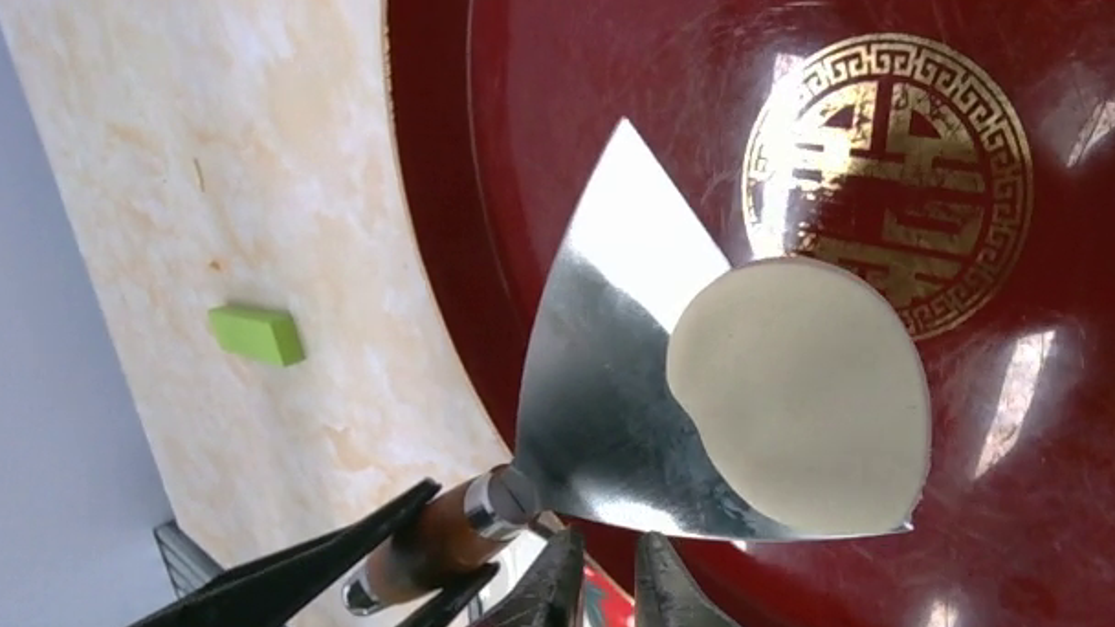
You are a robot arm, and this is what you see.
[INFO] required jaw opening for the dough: 1.7 inches
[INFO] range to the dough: 5.4 inches
